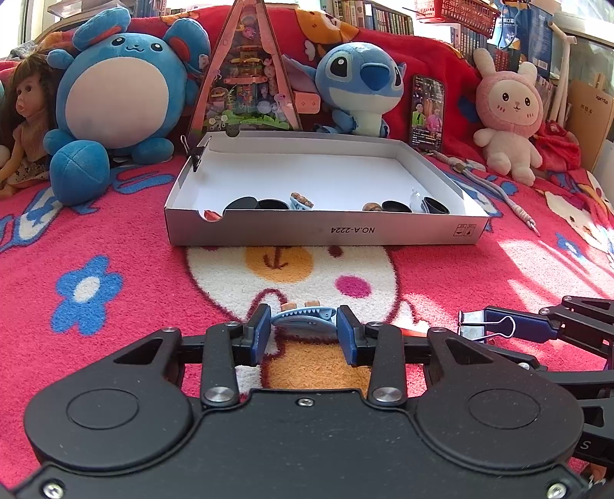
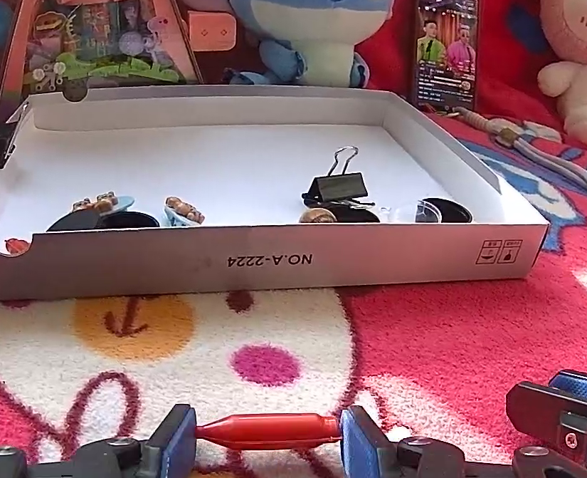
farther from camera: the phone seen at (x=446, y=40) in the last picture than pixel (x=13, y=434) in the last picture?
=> yes
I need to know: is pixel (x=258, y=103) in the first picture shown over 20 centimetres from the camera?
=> yes
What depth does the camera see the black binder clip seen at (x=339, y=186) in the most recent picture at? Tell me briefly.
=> It's about 30.3 centimetres away.
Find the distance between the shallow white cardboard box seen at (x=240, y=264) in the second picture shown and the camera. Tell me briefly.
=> 22.6 centimetres.
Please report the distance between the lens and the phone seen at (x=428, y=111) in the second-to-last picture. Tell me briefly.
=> Depth: 49.7 centimetres.
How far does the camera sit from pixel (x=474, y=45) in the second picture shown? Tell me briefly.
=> It's about 54.2 centimetres away.
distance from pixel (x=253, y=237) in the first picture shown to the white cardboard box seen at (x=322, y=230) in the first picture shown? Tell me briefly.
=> I'd say 5.5 centimetres.
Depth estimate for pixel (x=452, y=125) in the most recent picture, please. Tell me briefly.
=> Pixel (x=452, y=125) in the most recent picture sits about 50.6 centimetres away.
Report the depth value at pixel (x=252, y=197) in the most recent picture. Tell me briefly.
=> 31.5 centimetres or so.
